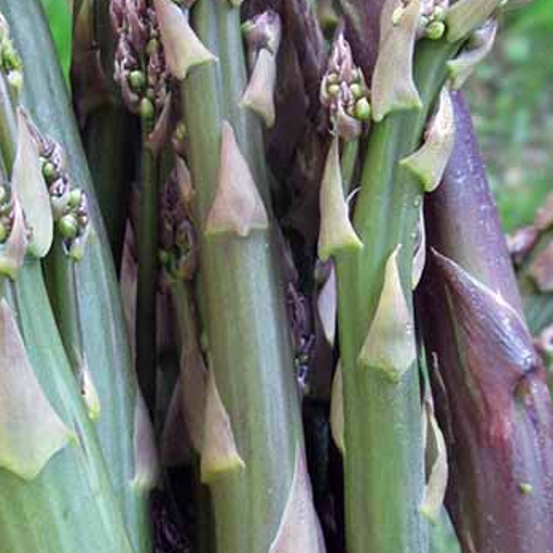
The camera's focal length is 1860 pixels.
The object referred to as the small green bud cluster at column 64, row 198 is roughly 21 millimeters long.
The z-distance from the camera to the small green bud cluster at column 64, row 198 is 292 millimeters.
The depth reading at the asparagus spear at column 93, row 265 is 306 millimeters.
